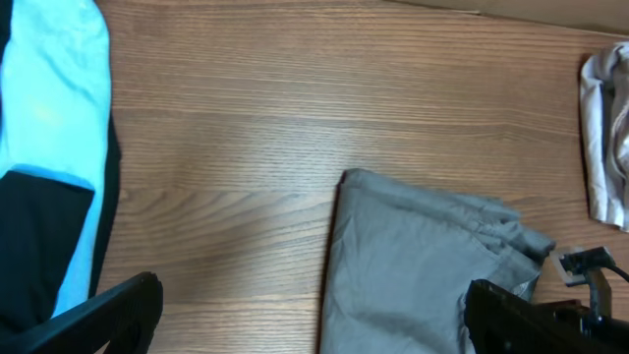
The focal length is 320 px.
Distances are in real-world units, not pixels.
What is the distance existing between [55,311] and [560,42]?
736 millimetres

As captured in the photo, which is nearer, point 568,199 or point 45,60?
point 45,60

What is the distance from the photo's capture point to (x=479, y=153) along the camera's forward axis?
44.3cm

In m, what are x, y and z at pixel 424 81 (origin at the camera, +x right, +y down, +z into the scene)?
(0.145, -0.131, 0.429)

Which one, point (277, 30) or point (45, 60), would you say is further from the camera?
point (277, 30)

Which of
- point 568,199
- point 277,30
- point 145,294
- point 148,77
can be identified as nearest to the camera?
point 145,294

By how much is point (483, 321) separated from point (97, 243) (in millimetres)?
366

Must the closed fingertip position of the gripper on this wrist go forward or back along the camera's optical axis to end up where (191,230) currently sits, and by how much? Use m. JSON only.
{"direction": "forward", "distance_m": 0.261}

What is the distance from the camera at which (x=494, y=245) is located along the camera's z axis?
433mm

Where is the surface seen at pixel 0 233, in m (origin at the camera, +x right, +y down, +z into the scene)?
(-0.287, 0.050, 0.288)

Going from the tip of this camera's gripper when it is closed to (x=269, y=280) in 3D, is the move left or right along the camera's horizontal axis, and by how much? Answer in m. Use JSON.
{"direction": "left", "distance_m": 0.053}

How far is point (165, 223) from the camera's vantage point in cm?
35.1

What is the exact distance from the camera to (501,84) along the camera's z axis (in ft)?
1.50

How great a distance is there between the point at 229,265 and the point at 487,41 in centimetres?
46.4

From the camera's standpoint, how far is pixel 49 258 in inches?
11.99

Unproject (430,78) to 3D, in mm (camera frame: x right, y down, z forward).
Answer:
(156, -136, 432)

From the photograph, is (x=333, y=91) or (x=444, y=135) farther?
(x=444, y=135)

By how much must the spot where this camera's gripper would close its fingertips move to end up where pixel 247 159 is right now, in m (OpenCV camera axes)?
(-0.080, -0.055, 0.278)

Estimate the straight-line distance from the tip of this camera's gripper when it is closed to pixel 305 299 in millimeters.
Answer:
307

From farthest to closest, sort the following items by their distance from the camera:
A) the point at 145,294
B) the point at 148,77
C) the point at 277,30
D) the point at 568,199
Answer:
the point at 568,199, the point at 277,30, the point at 148,77, the point at 145,294

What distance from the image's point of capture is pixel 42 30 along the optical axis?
0.30m

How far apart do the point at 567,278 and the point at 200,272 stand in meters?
0.41

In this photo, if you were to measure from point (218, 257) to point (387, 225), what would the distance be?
205 mm

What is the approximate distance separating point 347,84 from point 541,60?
31.1cm

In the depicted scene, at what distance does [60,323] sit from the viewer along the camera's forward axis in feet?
0.20

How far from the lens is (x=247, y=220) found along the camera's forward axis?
0.37 m

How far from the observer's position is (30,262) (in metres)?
0.30
